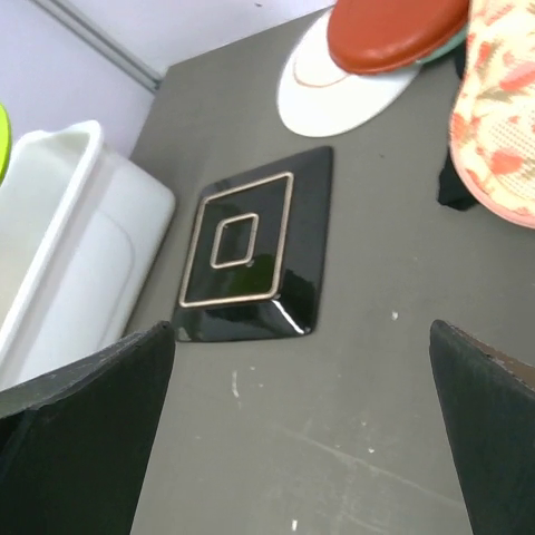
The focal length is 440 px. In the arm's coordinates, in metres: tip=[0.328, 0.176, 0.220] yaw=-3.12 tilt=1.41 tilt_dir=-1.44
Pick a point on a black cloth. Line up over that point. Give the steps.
Black cloth: pixel (457, 184)
Spot straight below the gripper: (475, 420)
Error right in the picture ≈ 0.026 m, ignoring height (the point only appears left of the landing spot because of the viewpoint)
Error up in the picture ≈ 0.174 m
Picture right, in the arm's axes = (cos(yaw), sin(yaw)) = (cos(-3.12), sin(-3.12)) = (-1.000, -0.022)
Picture up, in the arm's axes = (-sin(yaw), cos(yaw)) = (0.022, -1.000)
Move = error right × picture right + error up × picture up = 0.026 × (-1.000, -0.022) + 0.174 × (0.022, -1.000) = (-0.022, -0.175) m
Goal = tip + move = (0.328, 0.176) + (-0.022, -0.175) = (0.306, 0.001) m
Length of the move = √((-0.022)² + (-0.175)²) = 0.176 m
Lined up to begin with (within 0.02 m)? 0.176 ≥ 0.02, so no
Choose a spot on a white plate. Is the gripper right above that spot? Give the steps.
White plate: pixel (323, 88)
Spot straight below the gripper: (475, 420)
Error right in the picture ≈ -0.091 m
Error up in the picture ≈ 0.359 m
Picture right, in the arm's axes = (cos(yaw), sin(yaw)) = (cos(-3.12), sin(-3.12)) = (-1.000, -0.022)
Picture up, in the arm's axes = (-sin(yaw), cos(yaw)) = (0.022, -1.000)
Move = error right × picture right + error up × picture up = -0.091 × (-1.000, -0.022) + 0.359 × (0.022, -1.000) = (0.099, -0.357) m
Goal = tip + move = (0.328, 0.176) + (0.099, -0.357) = (0.427, -0.181) m
Length of the move = √(0.099² + (-0.357)²) = 0.370 m
Lined up (within 0.02 m)? 0.370 ≥ 0.02, so no
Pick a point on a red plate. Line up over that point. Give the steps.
Red plate: pixel (396, 31)
Spot straight below the gripper: (475, 420)
Error right in the picture ≈ 0.006 m, ignoring height (the point only appears left of the landing spot because of the viewpoint)
Error up in the picture ≈ 0.352 m
Picture right, in the arm's axes = (cos(yaw), sin(yaw)) = (cos(-3.12), sin(-3.12)) = (-1.000, -0.022)
Picture up, in the arm's axes = (-sin(yaw), cos(yaw)) = (0.022, -1.000)
Move = error right × picture right + error up × picture up = 0.006 × (-1.000, -0.022) + 0.352 × (0.022, -1.000) = (0.002, -0.352) m
Goal = tip + move = (0.328, 0.176) + (0.002, -0.352) = (0.330, -0.176) m
Length of the move = √(0.002² + (-0.352)²) = 0.352 m
Lined up to begin with (within 0.02 m)? 0.352 ≥ 0.02, so no
